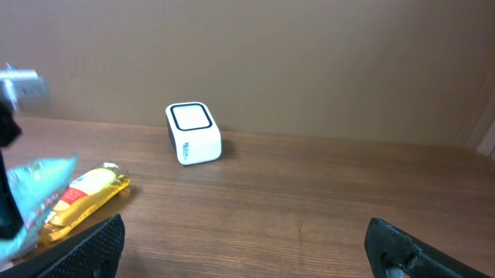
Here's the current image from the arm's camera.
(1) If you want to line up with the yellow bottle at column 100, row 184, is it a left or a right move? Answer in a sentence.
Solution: Relative to my fingers, the yellow bottle at column 100, row 184 is on my left.
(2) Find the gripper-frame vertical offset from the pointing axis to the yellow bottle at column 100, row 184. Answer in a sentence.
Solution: The gripper's vertical error to the yellow bottle at column 100, row 184, expressed in its own frame, is 5.4 inches down.
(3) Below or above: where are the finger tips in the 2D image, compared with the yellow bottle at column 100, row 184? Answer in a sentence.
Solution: The finger tips appear below the yellow bottle at column 100, row 184 in the 2D image.
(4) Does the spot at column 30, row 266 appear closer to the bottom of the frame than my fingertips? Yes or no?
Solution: Yes.
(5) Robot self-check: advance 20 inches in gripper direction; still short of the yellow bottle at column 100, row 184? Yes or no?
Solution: no
